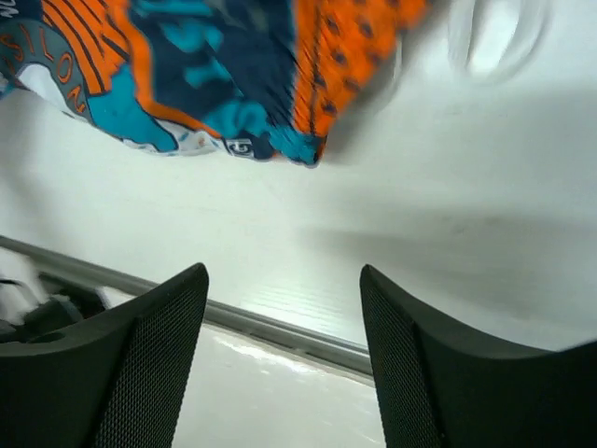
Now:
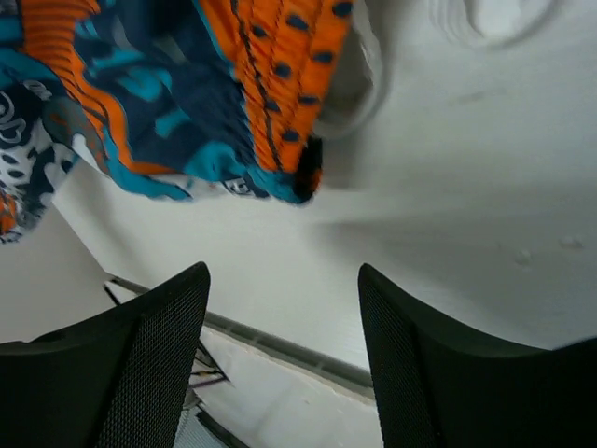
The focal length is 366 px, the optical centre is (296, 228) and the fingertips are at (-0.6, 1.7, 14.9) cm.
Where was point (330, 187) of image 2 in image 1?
[325, 160]
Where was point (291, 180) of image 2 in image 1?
[318, 143]
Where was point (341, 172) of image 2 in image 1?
[336, 149]
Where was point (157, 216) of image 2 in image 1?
[102, 169]
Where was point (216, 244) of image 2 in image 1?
[176, 206]
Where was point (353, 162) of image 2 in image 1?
[348, 144]
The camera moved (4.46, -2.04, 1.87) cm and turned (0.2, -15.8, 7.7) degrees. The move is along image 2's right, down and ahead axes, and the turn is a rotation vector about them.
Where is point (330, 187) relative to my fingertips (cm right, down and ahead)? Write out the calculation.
Match in image 1: (325, 160)
Lens distortion: small
Corrected for the turn = (325, 160) rotated by (-0.2, 15.8, -7.7) degrees = (421, 147)
Disparity in x = 421 − 330 = 91 px
Pixels from centre = 421 − 296 = 125 px
Depth = (focal length × move right − pixels from centre × move ahead) ÷ disparity = (366 × 4.46 − 125 × 1.87) ÷ 91 = (1632.36 − 233.75) ÷ 91 = 1398.61 ÷ 91 = 15.4 cm
Right of the camera = (x − centre x) × depth ÷ focal length = (330 − 296) × 15.4 ÷ 366 = 1.4 cm
Down from the camera = (y − centre y) × depth ÷ focal length = (187 − 228) × 15.4 ÷ 366 = -1.7 cm
From the fingertips = (right, down, depth) − fingertips = (1.4, -1.7, 15.4) − (-0.6, 1.7, 14.9) = (2.0, -3.4, 0.5) cm
Between the fingers? no
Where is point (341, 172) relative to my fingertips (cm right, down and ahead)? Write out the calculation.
Match in image 1: (336, 149)
Lens distortion: small
Corrected for the turn = (336, 149) rotated by (-0.2, 15.8, -7.7) degrees = (432, 133)
Disparity in x = 432 − 341 = 91 px
Pixels from centre = 432 − 296 = 136 px
Depth = (focal length × move right − pixels from centre × move ahead) ÷ disparity = (366 × 4.46 − 136 × 1.87) ÷ 91 = (1632.36 − 254.32) ÷ 91 = 1378.04 ÷ 91 = 15.1 cm
Right of the camera = (x − centre x) × depth ÷ focal length = (341 − 296) × 15.1 ÷ 366 = 1.9 cm
Down from the camera = (y − centre y) × depth ÷ focal length = (172 − 228) × 15.1 ÷ 366 = -2.3 cm
From the fingertips = (right, down, depth) − fingertips = (1.9, -2.3, 15.1) − (-0.6, 1.7, 14.9) = (2.5, -4.0, 0.2) cm
Between the fingers? no
